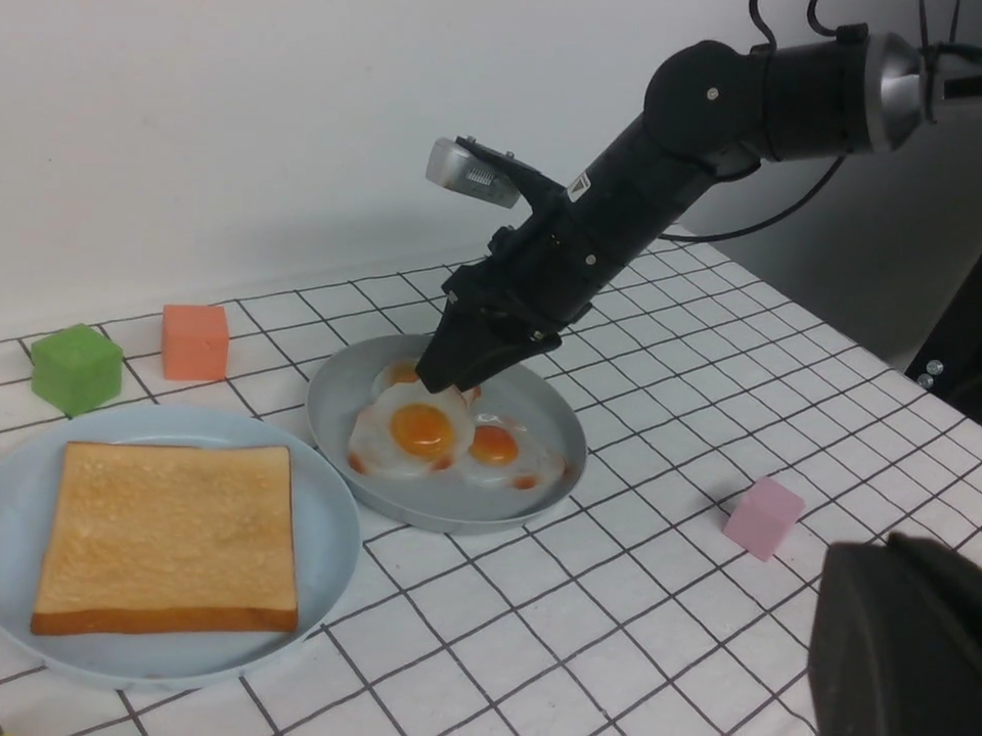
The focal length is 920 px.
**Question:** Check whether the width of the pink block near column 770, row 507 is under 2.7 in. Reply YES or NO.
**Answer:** YES

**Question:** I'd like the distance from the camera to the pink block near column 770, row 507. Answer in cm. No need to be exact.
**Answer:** Approximately 64 cm.

